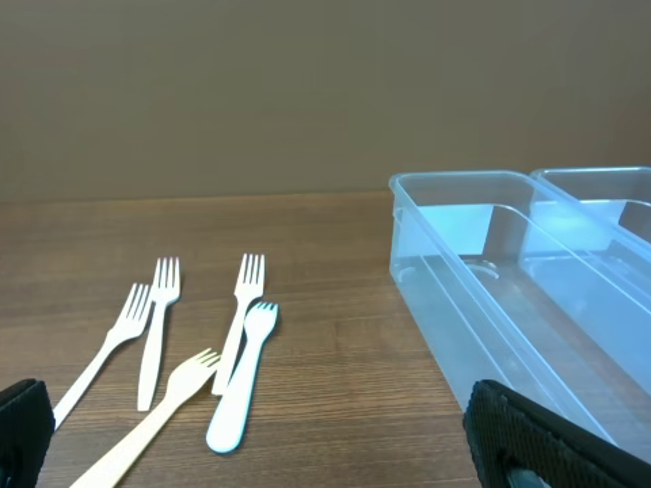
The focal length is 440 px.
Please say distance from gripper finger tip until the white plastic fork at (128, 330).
30.7 cm
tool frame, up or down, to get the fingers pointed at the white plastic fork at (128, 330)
down
